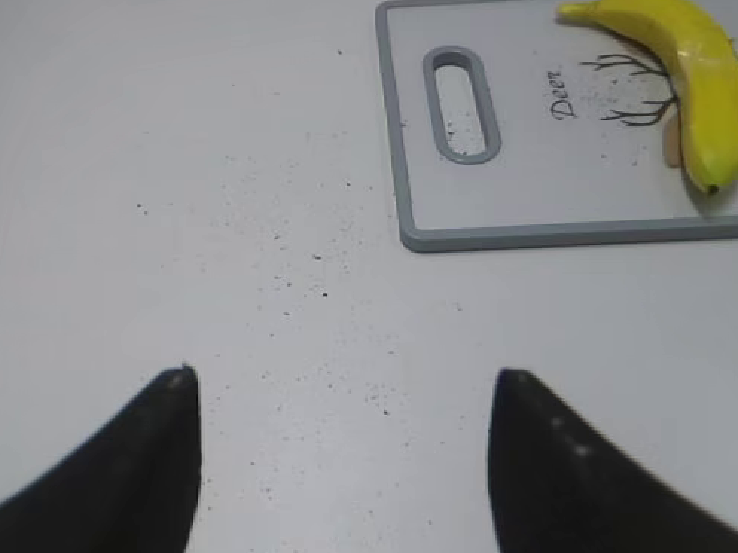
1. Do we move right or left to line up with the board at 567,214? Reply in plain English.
Relative to the gripper, the board at 567,214 is on the right.
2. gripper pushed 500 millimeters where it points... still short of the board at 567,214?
Nope
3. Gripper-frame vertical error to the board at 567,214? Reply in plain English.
In the tool frame, the vertical correction needed to align with the board at 567,214 is 63 millimeters down.
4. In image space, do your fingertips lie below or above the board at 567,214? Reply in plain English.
In the picture, the fingertips are below the board at 567,214.
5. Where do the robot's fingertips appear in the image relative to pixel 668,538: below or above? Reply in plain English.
The robot's fingertips appear above pixel 668,538 in the image.
